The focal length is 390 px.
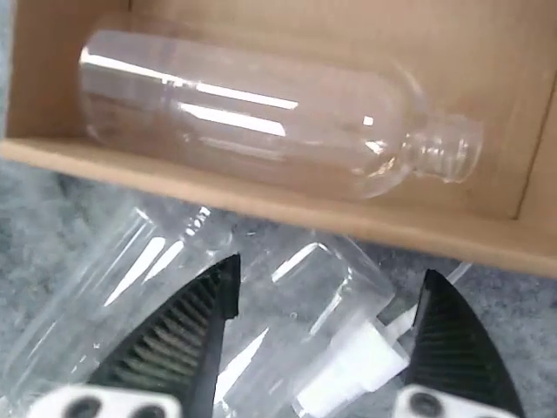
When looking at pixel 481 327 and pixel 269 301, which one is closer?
pixel 481 327

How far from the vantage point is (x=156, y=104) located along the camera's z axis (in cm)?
15.8

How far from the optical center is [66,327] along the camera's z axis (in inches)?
6.85

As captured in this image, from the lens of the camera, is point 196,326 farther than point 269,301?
No

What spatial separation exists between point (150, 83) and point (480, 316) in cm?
15.4

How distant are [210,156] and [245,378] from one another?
0.304 ft

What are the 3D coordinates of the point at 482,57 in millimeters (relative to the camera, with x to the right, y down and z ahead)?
(70, -55, 141)

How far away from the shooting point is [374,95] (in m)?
0.147

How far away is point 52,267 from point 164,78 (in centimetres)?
9.6

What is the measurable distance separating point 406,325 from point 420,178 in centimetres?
5.5

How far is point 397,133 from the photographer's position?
145 mm

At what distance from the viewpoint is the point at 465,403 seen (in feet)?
0.243

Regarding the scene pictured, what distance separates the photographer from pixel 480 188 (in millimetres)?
143

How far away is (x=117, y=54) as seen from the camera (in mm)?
153

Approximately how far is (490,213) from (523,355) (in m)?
0.053

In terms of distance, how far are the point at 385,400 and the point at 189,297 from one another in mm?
91

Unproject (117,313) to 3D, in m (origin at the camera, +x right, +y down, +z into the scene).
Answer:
(-0.073, 0.045, 0.169)

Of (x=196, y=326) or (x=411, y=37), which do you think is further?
(x=411, y=37)

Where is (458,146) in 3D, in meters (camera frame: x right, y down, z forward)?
(0.062, -0.023, 0.142)

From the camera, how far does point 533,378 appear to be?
14.3cm

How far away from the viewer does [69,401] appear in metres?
0.073
